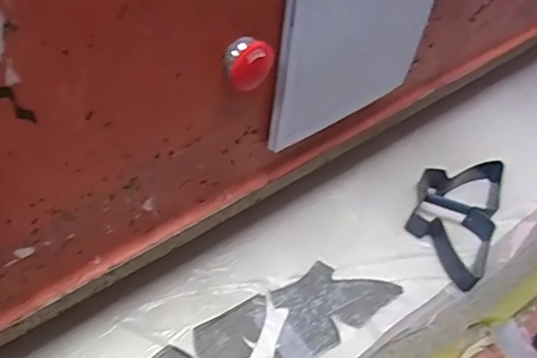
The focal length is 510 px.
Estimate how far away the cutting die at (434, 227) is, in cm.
63.7
